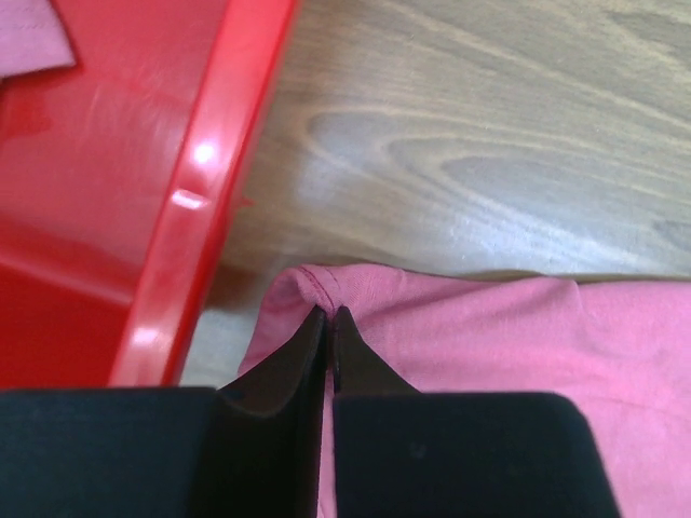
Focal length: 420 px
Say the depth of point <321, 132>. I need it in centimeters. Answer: 16.8
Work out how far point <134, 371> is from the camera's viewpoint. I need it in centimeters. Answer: 9.6
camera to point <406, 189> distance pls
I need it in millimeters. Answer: 172
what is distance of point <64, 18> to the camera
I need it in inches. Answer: 6.2
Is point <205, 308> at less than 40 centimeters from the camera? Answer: yes
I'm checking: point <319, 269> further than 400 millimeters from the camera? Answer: no
